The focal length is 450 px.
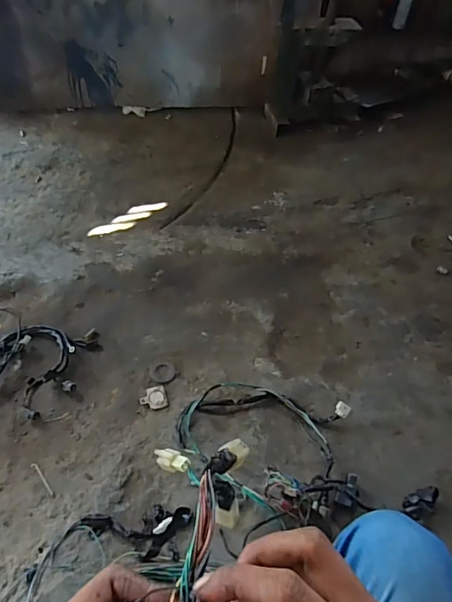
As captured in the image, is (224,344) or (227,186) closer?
(224,344)

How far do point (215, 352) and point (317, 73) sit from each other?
3.590ft

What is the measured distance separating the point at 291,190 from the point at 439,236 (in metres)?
0.455

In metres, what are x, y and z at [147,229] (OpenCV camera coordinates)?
(-0.225, -0.205, 1.282)

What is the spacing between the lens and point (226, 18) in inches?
59.56

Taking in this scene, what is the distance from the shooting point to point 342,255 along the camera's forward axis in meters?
1.258

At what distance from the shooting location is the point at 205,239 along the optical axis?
1275 mm

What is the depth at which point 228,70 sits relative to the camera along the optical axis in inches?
64.46

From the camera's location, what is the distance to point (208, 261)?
47.77 inches

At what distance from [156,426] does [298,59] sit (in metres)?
1.328

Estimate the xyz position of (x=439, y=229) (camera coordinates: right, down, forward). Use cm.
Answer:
(63.2, -21.1, 136.8)

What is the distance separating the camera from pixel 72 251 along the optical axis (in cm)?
120.7

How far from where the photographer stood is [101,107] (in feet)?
5.417

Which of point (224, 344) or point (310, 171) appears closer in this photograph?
point (224, 344)

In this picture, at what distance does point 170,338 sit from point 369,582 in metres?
0.691

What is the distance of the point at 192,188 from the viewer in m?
1.409

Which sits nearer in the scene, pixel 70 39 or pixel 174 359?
pixel 174 359

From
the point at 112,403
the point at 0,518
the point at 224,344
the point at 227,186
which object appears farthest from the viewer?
the point at 227,186

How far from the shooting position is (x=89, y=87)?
1603mm

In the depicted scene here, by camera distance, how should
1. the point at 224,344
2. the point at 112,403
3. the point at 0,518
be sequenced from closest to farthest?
the point at 0,518
the point at 112,403
the point at 224,344

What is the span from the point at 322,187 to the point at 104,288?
2.555ft

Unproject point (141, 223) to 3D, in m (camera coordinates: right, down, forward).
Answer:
(-0.244, -0.225, 1.296)

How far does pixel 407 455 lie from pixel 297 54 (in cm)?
133.1
